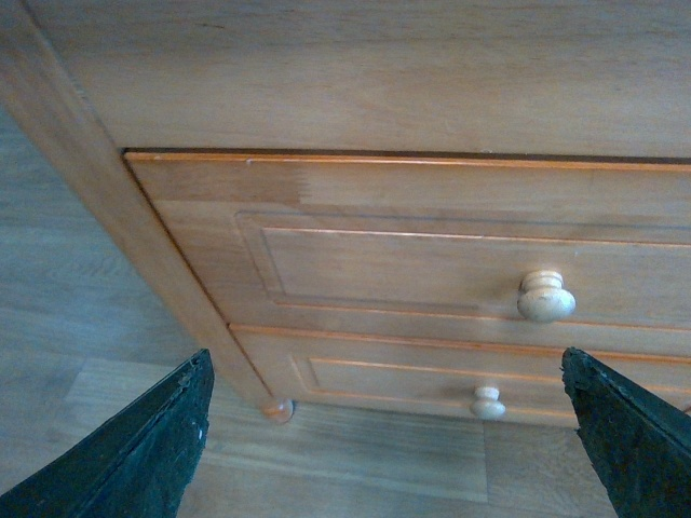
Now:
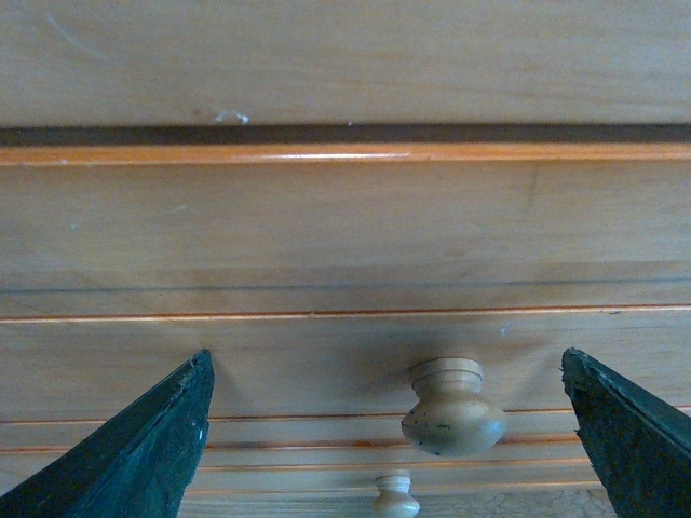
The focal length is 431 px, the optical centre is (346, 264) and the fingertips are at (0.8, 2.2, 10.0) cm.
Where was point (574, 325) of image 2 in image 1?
[614, 252]
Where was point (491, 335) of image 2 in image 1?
[570, 255]
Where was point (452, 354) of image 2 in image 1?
[546, 267]
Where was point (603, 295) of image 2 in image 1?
[628, 233]
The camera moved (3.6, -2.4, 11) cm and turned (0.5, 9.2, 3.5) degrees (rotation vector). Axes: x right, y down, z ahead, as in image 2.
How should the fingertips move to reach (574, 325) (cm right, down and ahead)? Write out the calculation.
In image 1: (614, 252)
Lens distortion: small
Corrected for the turn = (614, 252) rotated by (-0.5, -9.2, -3.5) degrees = (525, 244)
Parallax in y = 244 − 325 = -81 px
Pixels from centre = 244 − 264 = -20 px
Depth = (focal length × move down − pixels from centre × move ahead) / parallax = (431 × (-2.4) − (-20) × 11) / (-81) = (-1034.4 − (-220)) / (-81) = -814.4 / (-81) = 10.1 cm
Right of the camera = (x − centre x) × depth / focal length = (574 − 346) × 10.1 / 431 = 5.3 cm
Down from the camera = (y − centre y) × depth / focal length = (325 − 264) × 10.1 / 431 = 1.4 cm
From the fingertips = (right, down, depth) − fingertips = (5.3, 1.4, 10.1) − (0.8, 2.2, 10.0) = (4.5, -0.8, 0.1) cm
Between the fingers? maybe
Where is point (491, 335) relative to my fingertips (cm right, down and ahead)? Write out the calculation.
In image 1: (570, 255)
Lens distortion: small
Corrected for the turn = (570, 255) rotated by (-0.5, -9.2, -3.5) degrees = (487, 248)
Parallax in y = 248 − 335 = -87 px
Pixels from centre = 248 − 264 = -16 px
Depth = (focal length × move down − pixels from centre × move ahead) / parallax = (431 × (-2.4) − (-16) × 11) / (-87) = (-1034.4 − (-176)) / (-87) = -858.4 / (-87) = 9.9 cm
Right of the camera = (x − centre x) × depth / focal length = (491 − 346) × 9.9 / 431 = 3.3 cm
Down from the camera = (y − centre y) × depth / focal length = (335 − 264) × 9.9 / 431 = 1.6 cm
From the fingertips = (right, down, depth) − fingertips = (3.3, 1.6, 9.9) − (0.8, 2.2, 10.0) = (2.5, -0.6, -0.1) cm
Between the fingers? maybe
